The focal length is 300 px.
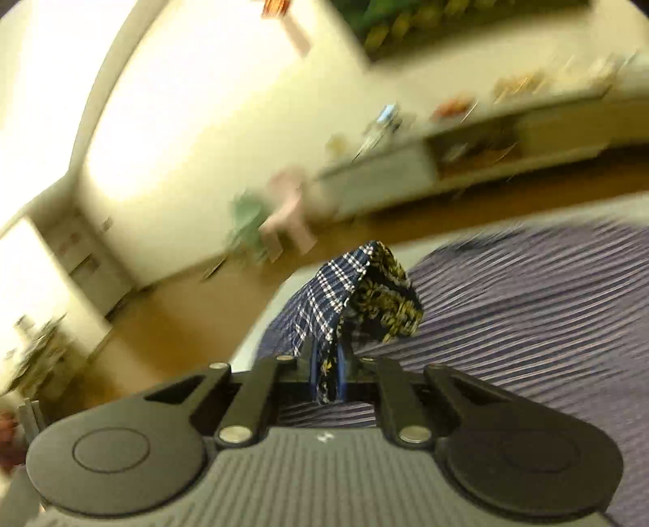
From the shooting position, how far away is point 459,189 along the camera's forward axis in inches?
62.34

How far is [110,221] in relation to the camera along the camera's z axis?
3.536m

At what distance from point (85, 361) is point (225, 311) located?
103.86 inches

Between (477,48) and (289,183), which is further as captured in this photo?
(289,183)

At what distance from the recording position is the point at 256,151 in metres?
2.101

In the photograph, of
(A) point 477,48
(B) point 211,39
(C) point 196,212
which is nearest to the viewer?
(A) point 477,48

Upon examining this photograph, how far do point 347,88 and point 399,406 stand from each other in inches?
75.95

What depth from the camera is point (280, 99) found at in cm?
175.9

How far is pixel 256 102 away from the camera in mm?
1818

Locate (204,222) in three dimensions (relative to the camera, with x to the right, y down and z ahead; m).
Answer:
(-1.242, -0.558, 2.826)

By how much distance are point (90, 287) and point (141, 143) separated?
2445mm

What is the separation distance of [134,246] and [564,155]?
4732mm

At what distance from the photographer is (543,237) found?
338 mm

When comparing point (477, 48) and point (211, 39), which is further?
point (211, 39)

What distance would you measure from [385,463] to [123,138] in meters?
3.555

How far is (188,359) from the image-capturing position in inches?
65.77

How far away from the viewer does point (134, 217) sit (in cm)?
322.8

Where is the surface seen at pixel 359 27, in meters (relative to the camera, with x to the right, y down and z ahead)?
(0.174, -1.354, 1.204)

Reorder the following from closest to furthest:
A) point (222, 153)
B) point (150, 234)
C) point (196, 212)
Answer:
1. point (222, 153)
2. point (196, 212)
3. point (150, 234)

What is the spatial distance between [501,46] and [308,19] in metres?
1.125

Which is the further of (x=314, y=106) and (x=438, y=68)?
(x=314, y=106)

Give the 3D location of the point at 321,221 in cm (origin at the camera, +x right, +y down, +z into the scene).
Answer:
(-4.5, -43.4, 226.9)

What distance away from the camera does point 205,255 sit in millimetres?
3157
